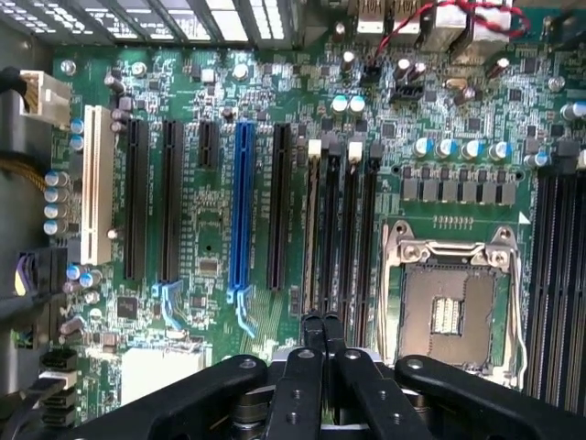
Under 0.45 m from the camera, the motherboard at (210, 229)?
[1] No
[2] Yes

2

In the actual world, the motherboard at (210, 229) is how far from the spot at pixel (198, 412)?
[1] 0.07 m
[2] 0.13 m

2

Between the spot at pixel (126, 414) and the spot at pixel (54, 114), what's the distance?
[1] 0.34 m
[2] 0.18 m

2

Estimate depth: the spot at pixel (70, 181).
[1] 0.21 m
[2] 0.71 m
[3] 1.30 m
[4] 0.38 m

1

